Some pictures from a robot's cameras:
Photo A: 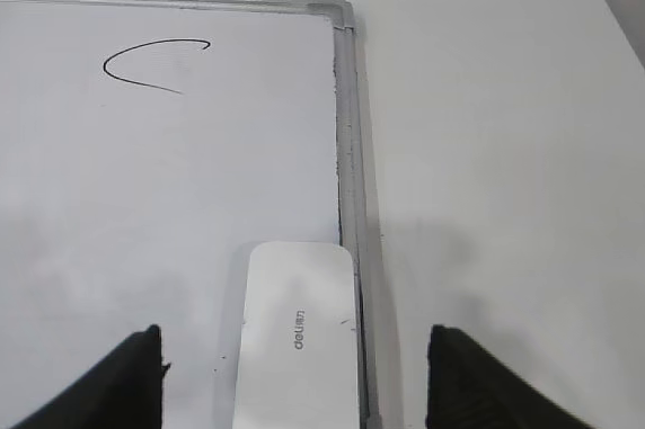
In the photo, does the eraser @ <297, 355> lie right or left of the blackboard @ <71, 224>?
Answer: right
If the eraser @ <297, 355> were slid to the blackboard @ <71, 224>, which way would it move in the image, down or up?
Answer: up
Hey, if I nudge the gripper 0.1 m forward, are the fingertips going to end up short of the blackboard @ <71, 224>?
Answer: Yes.
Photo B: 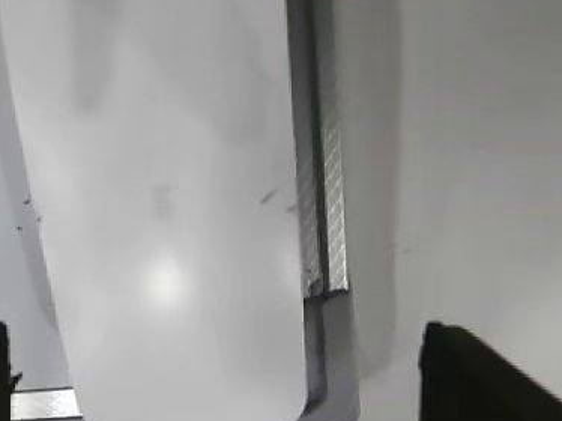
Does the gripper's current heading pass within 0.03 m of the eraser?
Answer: Yes.
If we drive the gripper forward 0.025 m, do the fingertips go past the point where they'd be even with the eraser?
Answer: No.
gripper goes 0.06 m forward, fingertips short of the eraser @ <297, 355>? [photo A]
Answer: Yes.
